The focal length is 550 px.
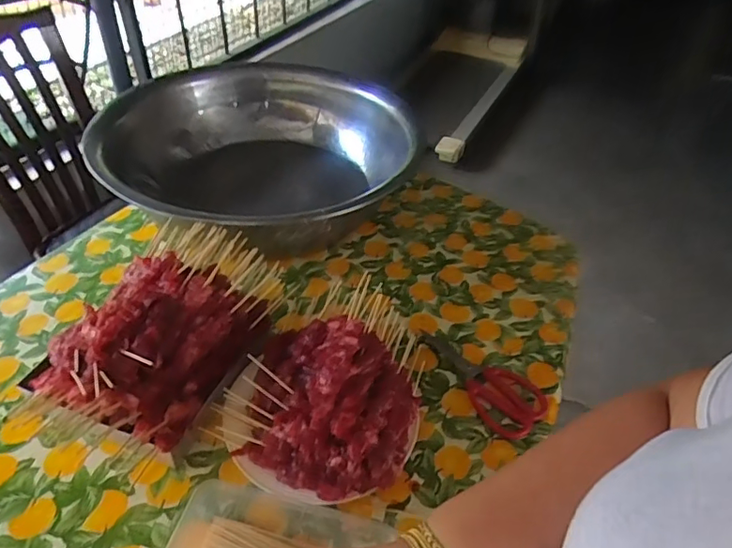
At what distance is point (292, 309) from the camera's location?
35.39 inches

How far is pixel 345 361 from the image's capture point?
669 mm

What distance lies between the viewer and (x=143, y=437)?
626mm

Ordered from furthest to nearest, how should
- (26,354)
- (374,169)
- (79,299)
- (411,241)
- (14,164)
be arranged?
(14,164) → (374,169) → (411,241) → (79,299) → (26,354)

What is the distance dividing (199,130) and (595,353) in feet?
4.945

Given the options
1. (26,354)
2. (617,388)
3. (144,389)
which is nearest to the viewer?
(144,389)

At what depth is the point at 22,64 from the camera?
1349 mm

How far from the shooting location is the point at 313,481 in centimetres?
64.0

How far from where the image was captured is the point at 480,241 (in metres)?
1.073

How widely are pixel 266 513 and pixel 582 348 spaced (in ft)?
5.068

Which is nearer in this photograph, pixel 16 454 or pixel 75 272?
pixel 16 454

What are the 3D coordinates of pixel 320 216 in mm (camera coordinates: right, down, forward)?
(-70, -88, 837)

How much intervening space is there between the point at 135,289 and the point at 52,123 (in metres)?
1.015

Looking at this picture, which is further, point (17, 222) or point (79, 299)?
point (17, 222)

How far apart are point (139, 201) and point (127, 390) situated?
0.313 meters

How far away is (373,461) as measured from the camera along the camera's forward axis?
642 millimetres

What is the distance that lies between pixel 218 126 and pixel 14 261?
0.812 meters

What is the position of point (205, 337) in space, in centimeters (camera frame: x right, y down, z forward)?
(-20.5, 8.1, 70.3)

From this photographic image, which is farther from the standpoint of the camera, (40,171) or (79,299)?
(40,171)

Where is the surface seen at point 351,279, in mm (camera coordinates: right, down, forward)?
(-26, 9, 970)

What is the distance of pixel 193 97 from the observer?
1.147 m

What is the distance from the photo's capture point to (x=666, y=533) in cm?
19.8

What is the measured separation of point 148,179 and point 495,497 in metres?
0.952
